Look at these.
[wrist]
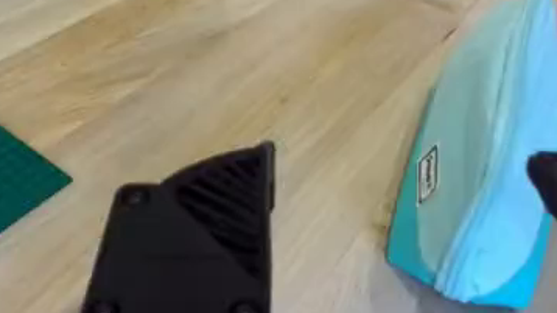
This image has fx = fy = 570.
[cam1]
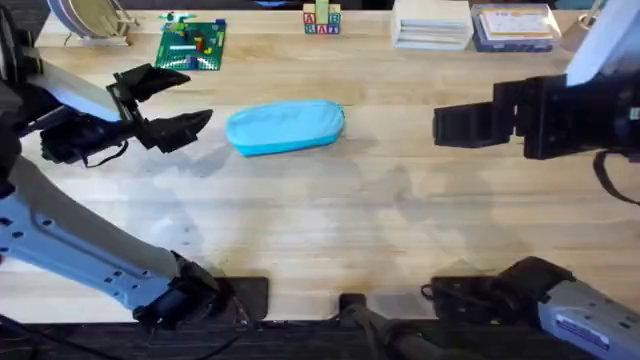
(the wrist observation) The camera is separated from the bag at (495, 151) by 25.3 centimetres.
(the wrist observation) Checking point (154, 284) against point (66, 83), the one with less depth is point (154, 284).
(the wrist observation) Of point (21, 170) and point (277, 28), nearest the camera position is point (21, 170).
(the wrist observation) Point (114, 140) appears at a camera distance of 35.6 centimetres.
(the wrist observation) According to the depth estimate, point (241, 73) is 41.5 centimetres from the camera.
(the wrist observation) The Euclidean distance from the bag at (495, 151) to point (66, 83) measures 28.2 centimetres.
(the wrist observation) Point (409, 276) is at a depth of 31.1 centimetres.
